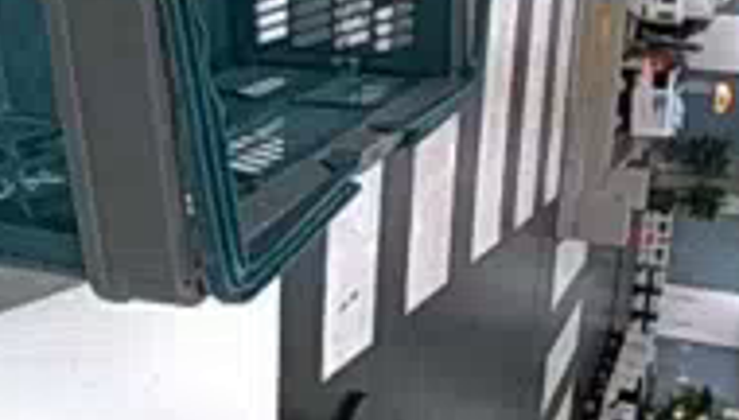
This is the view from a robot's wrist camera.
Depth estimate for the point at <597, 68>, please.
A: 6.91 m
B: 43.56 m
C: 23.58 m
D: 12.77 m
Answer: A
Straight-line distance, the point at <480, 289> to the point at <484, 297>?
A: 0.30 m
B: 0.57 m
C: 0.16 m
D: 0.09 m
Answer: C
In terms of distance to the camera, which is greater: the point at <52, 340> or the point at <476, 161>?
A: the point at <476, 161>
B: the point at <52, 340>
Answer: A
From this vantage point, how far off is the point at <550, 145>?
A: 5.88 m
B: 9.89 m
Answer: A
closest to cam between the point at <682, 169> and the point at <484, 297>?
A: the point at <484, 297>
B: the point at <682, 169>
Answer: A
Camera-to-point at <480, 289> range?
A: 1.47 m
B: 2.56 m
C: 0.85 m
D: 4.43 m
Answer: D
